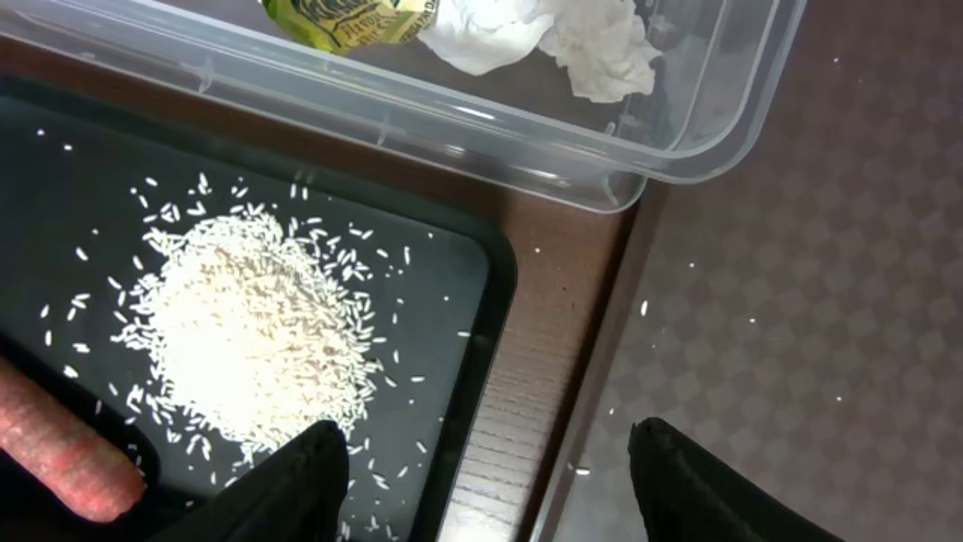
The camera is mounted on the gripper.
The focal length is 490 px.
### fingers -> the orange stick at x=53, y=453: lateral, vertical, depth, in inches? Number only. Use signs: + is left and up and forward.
7.3, -3.5, 3.2

